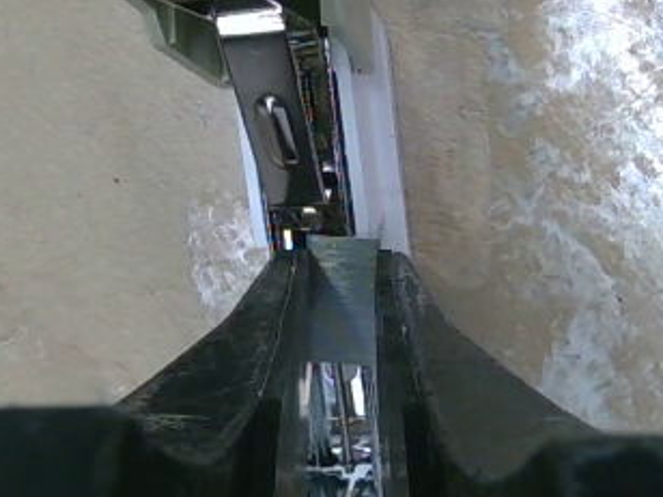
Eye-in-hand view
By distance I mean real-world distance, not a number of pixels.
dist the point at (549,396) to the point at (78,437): 16 cm.
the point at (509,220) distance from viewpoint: 17 cm.
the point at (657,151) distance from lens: 16 cm.
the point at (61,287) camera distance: 20 cm.
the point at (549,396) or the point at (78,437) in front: The point at (78,437).
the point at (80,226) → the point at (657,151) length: 12 cm.
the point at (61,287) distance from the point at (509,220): 10 cm.
